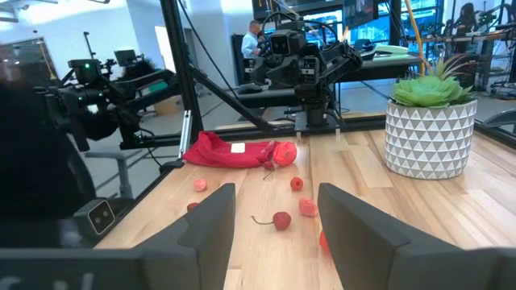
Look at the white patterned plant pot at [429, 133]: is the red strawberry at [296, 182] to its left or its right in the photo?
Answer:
left
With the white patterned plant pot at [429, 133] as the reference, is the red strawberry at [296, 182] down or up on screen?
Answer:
down
